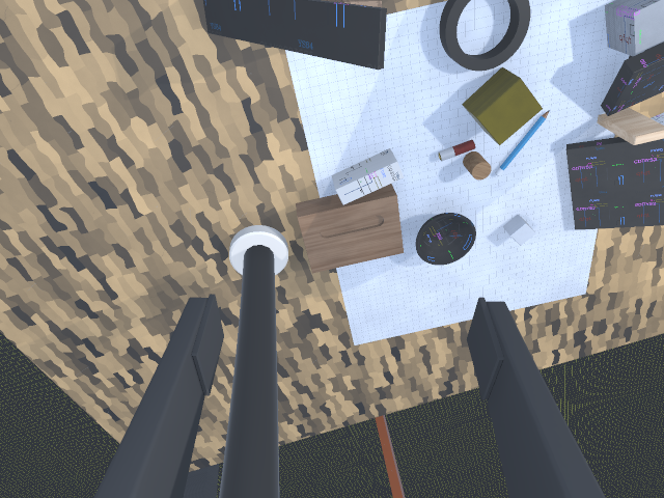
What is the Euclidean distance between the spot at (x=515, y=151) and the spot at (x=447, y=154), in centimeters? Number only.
10
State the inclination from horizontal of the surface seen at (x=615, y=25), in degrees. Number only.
90
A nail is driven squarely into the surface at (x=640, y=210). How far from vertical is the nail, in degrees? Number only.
30
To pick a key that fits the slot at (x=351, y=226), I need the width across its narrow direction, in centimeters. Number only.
2
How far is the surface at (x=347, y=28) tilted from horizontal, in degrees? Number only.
49
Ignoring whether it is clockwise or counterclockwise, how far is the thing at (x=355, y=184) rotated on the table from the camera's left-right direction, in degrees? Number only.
24
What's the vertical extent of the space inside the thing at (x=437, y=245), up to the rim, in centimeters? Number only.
3
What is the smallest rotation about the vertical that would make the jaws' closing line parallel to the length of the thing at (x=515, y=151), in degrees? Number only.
60
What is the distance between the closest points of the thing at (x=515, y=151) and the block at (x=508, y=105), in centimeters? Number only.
4
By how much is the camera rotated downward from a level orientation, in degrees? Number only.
54
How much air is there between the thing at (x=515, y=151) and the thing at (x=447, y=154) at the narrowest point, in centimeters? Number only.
6
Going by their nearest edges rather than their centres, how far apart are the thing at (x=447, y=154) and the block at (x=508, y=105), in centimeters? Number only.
2
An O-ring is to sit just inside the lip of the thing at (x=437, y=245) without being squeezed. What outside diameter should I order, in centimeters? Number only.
9
